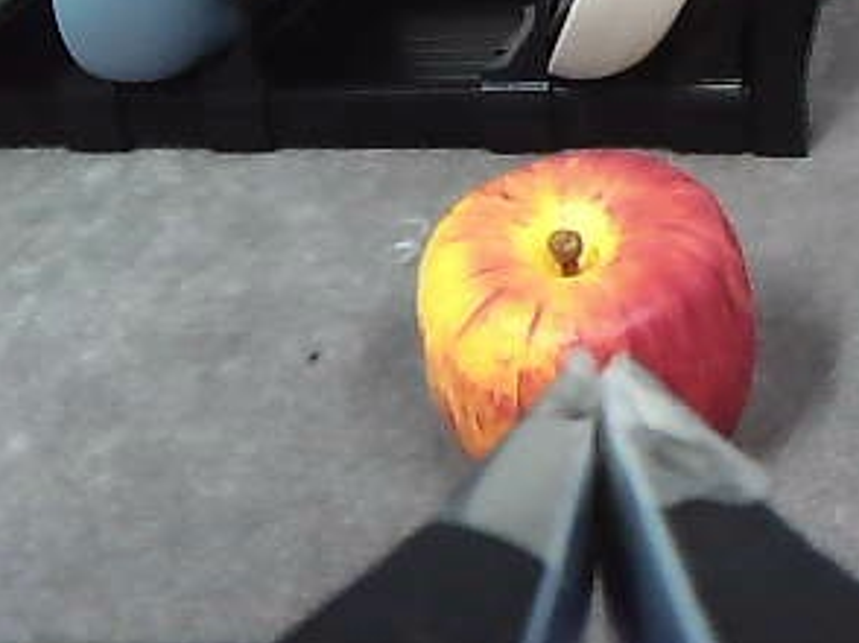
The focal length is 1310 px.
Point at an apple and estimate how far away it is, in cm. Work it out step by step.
Position in the image: (600, 252)
Edge pixels: (418, 312), (750, 284)
Apparent size = √((750 - 418)² + (312 - 284)²) = 333 px
Real size ≈ 6.8 cm
Depth = focal length · real size / apparent size = 1310 · 6.8 / 333 = 26.8 cm
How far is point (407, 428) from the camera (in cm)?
32.0
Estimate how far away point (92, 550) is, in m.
0.301
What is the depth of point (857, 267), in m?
0.344
